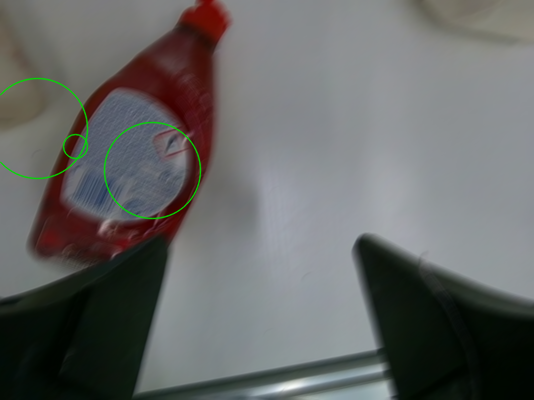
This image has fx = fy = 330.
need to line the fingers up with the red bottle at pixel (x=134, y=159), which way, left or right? left
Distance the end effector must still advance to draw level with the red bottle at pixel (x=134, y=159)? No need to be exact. 7 cm
